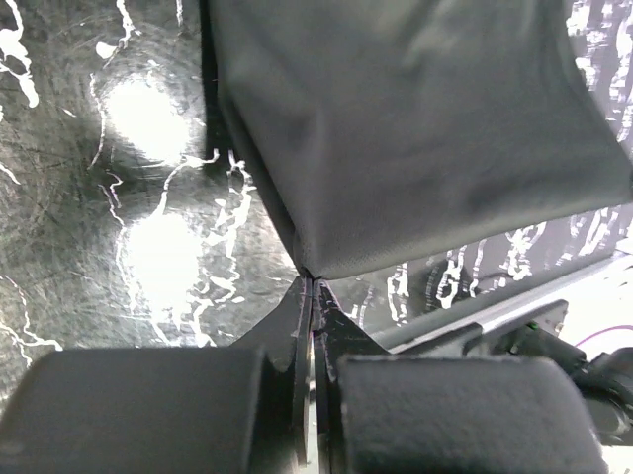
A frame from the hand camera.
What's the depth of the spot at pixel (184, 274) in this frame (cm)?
roughly 20.9 cm
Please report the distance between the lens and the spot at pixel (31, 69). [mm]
roughly 147 mm
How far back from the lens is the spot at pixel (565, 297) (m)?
roughly 0.495 m
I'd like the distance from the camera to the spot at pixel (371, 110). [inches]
roughly 8.5 in
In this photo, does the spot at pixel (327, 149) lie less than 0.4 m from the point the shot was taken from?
yes
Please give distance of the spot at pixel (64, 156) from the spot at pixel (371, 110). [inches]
roughly 6.0 in
